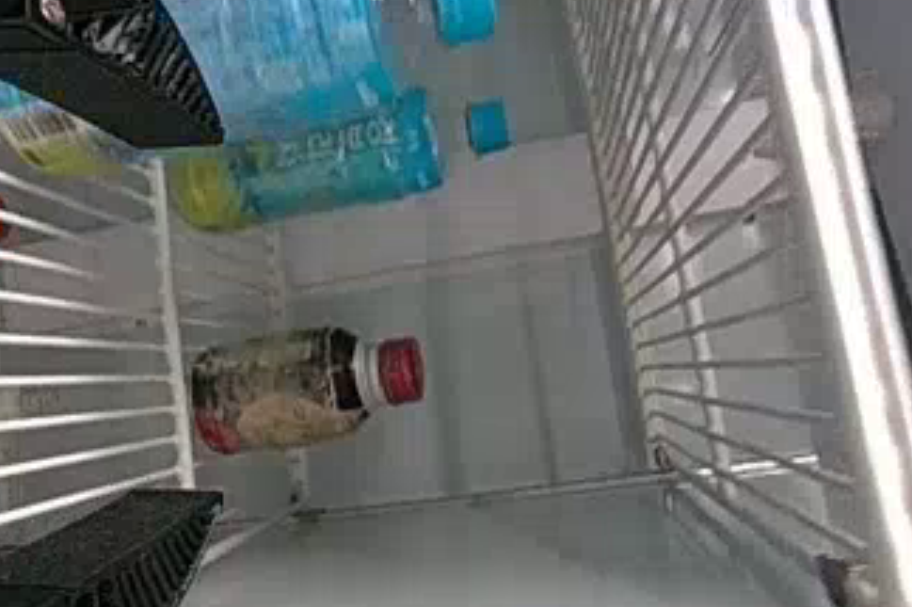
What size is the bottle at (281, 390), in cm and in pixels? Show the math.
True size ≈ 13.0 cm
Endpoints: (192, 402), (422, 373)
Size in pixels = √((422 − 192)² + (402 − 373)²) = 232 px
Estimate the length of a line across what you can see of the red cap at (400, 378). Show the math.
True size ≈ 3.5 cm
Endpoints: (400, 340), (400, 402)
Size in pixels = 402 − 340 = 62 px
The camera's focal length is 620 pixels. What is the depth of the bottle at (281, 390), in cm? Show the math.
Depth = focal length × true size / size in pixels = 620 × 13.0 / 232 = 34.7 cm
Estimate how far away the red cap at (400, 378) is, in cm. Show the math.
Depth = focal length × true size / size in pixels = 620 × 3.5 / 62 = 35.0 cm
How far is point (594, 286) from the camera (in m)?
0.498
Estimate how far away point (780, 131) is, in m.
0.150
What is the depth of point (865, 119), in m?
0.419
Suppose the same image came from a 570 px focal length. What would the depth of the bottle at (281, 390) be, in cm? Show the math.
Depth = focal length × true size / size in pixels = 570 × 13.0 / 232 = 31.9 cm
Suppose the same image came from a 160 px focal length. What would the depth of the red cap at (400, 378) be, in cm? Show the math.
Depth = focal length × true size / size in pixels = 160 × 3.5 / 62 = 9.0 cm
